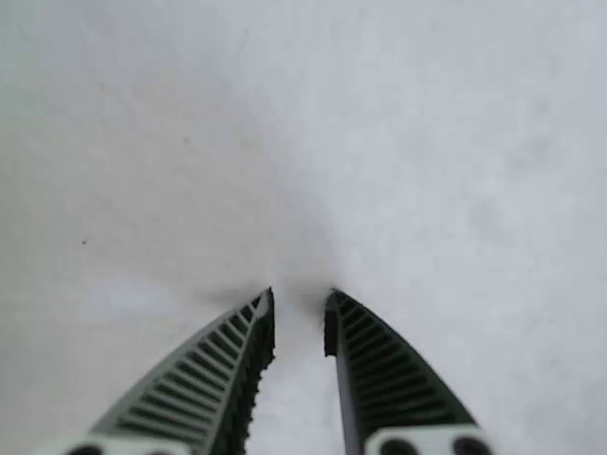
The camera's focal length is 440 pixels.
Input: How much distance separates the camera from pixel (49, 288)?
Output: Roughly 12.3 cm
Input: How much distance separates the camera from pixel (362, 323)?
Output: Roughly 10.7 cm
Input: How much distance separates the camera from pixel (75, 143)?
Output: Roughly 11.2 cm
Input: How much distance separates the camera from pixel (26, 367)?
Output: Roughly 13.0 cm
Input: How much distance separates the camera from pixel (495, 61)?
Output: Roughly 10.9 cm
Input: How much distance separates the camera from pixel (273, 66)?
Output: Roughly 10.8 cm
